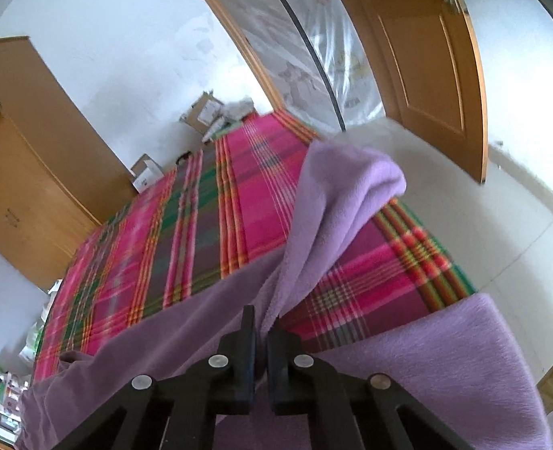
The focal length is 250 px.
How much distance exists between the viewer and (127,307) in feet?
0.863

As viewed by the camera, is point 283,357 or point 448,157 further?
point 448,157

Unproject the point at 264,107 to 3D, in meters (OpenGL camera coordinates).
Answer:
(-0.060, 0.680, -1.323)

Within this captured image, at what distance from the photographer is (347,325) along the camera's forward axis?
0.144 m

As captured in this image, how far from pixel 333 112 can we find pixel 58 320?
1940 millimetres

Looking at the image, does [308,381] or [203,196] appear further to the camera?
[203,196]

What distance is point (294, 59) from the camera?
141.7cm

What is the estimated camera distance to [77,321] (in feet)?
1.023

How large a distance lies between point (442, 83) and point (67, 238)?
1.986m

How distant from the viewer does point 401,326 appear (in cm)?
12.0

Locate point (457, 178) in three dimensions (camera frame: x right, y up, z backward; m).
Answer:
(0.960, 0.268, -1.037)

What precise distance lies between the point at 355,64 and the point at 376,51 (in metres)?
0.260

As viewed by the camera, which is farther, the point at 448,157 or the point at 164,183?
the point at 448,157

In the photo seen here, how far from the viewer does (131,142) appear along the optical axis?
1265mm

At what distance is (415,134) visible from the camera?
1431 millimetres

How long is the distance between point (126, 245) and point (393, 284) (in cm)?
43.4

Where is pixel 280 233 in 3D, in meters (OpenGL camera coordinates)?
(0.004, -0.008, -0.233)

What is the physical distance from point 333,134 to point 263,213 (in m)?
1.768

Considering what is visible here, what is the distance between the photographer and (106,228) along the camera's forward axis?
567 mm

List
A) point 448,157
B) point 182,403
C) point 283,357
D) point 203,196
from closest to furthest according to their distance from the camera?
point 182,403 → point 283,357 → point 203,196 → point 448,157

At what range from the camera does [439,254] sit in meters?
0.146

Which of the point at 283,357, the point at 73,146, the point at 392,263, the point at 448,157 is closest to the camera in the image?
the point at 283,357

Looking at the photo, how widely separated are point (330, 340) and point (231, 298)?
3.08 inches
